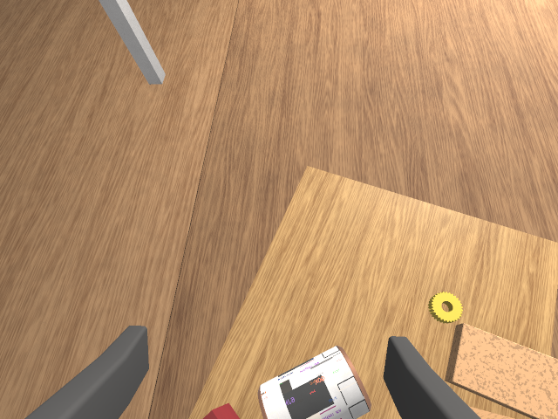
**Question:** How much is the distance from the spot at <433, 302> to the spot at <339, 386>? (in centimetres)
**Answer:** 17.2

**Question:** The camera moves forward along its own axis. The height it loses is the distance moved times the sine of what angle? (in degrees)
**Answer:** 63

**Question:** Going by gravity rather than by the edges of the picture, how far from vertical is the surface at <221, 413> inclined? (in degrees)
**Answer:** 0

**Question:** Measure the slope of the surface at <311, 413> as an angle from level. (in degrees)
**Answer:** 15

